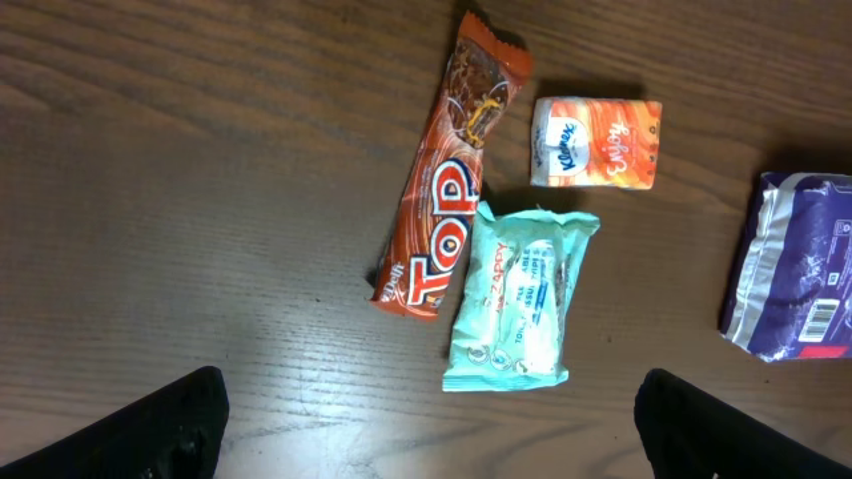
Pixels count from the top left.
Estimate the width of the small orange packet at (595, 135): is it below 4 inches?
A. Yes B. No

A

Which side is the purple-red pouch on compared to the small orange packet at (595, 135) in the image, right or left?
A. right B. left

A

For a robot that picked up the purple-red pouch, which way would it carry it to reach the teal packet at (527, 245), left or right in the frame?
A. left B. right

A

Which direction on screen, down or up, brings the small orange packet at (595, 135) to the purple-red pouch?
A. down B. up

A

On screen, must the teal packet at (527, 245) move down or up to reach the small orange packet at (595, 135)?
A. up B. down

A

